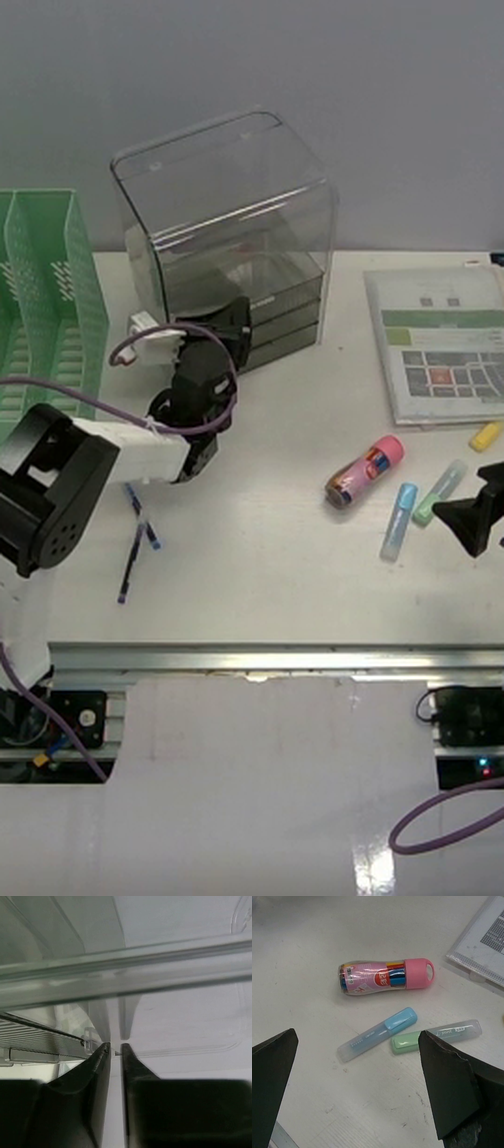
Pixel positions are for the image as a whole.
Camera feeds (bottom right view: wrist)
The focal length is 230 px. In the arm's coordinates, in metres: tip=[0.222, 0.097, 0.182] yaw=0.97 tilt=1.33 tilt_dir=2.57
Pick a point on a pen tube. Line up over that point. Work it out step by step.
Pen tube: pixel (385, 976)
Going straight down, the gripper lands at: (379, 1077)
Offset right in the picture: about 0.013 m
Offset up in the picture: about 0.128 m
Picture right, in the arm's axes = (cos(yaw), sin(yaw)) = (cos(0.97), sin(0.97)) = (0.565, 0.825)
Picture up, in the arm's axes = (-sin(yaw), cos(yaw)) = (-0.825, 0.565)
Move = offset right * picture right + offset up * picture up = 0.013 * (0.565, 0.825) + 0.128 * (-0.825, 0.565) = (-0.098, 0.083) m
New position = tip + move = (0.222, 0.097) + (-0.098, 0.083) = (0.124, 0.180) m
Distance to move = sqrt((-0.098)^2 + 0.083^2) = 0.128 m
Lined up to begin with (within 0.02 m)? 0.128 >= 0.02, so no
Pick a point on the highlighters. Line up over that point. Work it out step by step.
Highlighters: pixel (378, 1034)
Going straight down, the gripper lands at: (379, 1077)
Offset right in the picture: about 0.000 m
Offset up in the picture: about 0.055 m
Picture right, in the arm's axes = (cos(yaw), sin(yaw)) = (cos(0.97), sin(0.97)) = (0.565, 0.825)
Picture up, in the arm's axes = (-sin(yaw), cos(yaw)) = (-0.825, 0.565)
Move = offset right * picture right + offset up * picture up = 0.000 * (0.565, 0.825) + 0.055 * (-0.825, 0.565) = (-0.045, 0.031) m
New position = tip + move = (0.222, 0.097) + (-0.045, 0.031) = (0.177, 0.128) m
Distance to move = sqrt((-0.045)^2 + 0.031^2) = 0.055 m
Lined up to begin with (within 0.02 m)? 0.055 >= 0.02, so no
